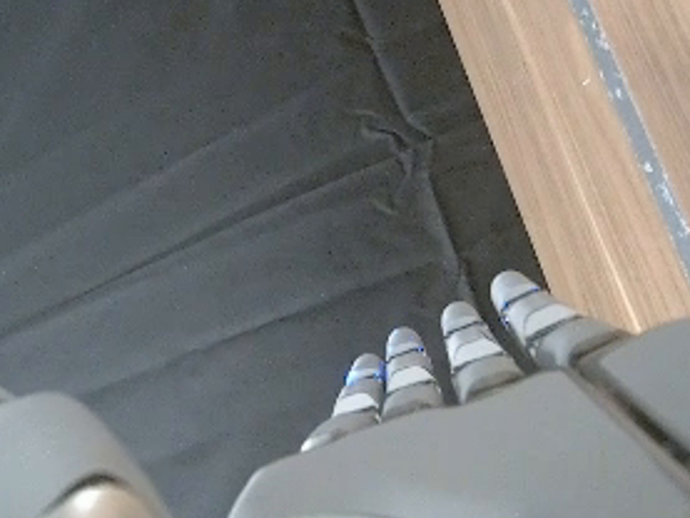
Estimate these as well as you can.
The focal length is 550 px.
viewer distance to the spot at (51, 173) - 61cm
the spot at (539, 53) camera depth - 36cm
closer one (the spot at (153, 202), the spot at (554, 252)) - the spot at (554, 252)
